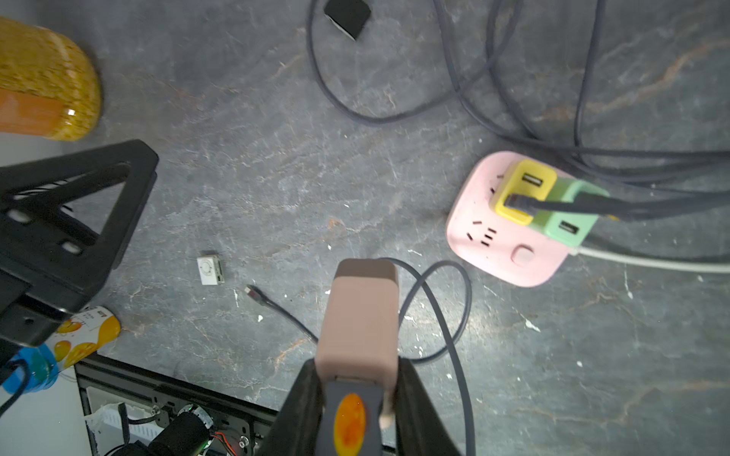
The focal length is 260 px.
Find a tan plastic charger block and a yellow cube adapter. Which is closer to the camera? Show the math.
Tan plastic charger block: at (358, 339), depth ~ 8.0 cm
Yellow cube adapter: at (530, 178), depth ~ 17.6 cm
Comparison: 8.0 < 17.6
Answer: tan plastic charger block
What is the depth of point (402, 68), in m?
0.256
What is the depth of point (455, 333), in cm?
28.4
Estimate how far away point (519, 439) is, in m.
0.284
